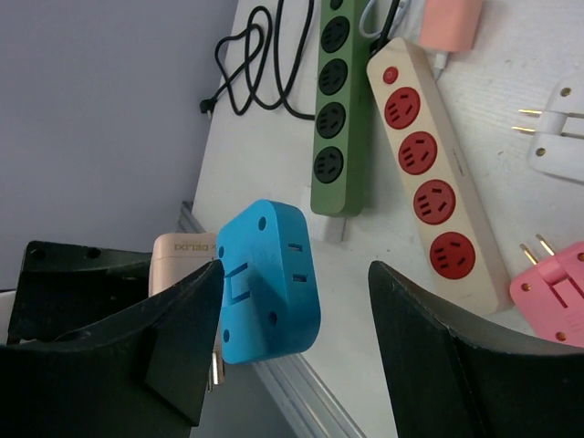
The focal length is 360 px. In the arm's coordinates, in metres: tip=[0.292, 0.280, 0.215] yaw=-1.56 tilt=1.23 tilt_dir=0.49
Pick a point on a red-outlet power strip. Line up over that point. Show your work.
Red-outlet power strip: pixel (471, 277)
Going straight down, the gripper lands at: (295, 267)
Offset right in the picture ≈ -0.013 m, after correcting for the viewing angle (in raw pixels, the point is right of the landing spot)
Offset up in the picture ≈ -0.008 m
Picture right, in the arm's axes = (cos(yaw), sin(yaw)) = (cos(-1.56), sin(-1.56)) = (0.011, -1.000)
Picture up, in the arm's axes = (-sin(yaw), cos(yaw)) = (1.000, 0.011)
Move = offset right * picture right + offset up * picture up = -0.013 * (0.011, -1.000) + (-0.008) * (1.000, 0.011) = (-0.008, 0.013) m
Goal = tip + move = (0.292, 0.280) + (-0.008, 0.013) = (0.284, 0.293) m
Length of the move = sqrt((-0.008)^2 + 0.013^2) = 0.015 m
Lined up to begin with (within 0.02 m)? 0.015 < 0.02, so yes
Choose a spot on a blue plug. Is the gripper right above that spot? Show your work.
Blue plug: pixel (270, 307)
Going straight down, the gripper lands at: (295, 267)
Offset right in the picture ≈ 0.002 m
Offset up in the picture ≈ -0.015 m
Picture right, in the arm's axes = (cos(yaw), sin(yaw)) = (cos(-1.56), sin(-1.56)) = (0.011, -1.000)
Picture up, in the arm's axes = (-sin(yaw), cos(yaw)) = (1.000, 0.011)
Move = offset right * picture right + offset up * picture up = 0.002 * (0.011, -1.000) + (-0.015) * (1.000, 0.011) = (-0.015, -0.002) m
Goal = tip + move = (0.292, 0.280) + (-0.015, -0.002) = (0.277, 0.278) m
Length of the move = sqrt((-0.015)^2 + (-0.002)^2) = 0.015 m
Lined up (within 0.02 m)? 0.015 < 0.02, so yes
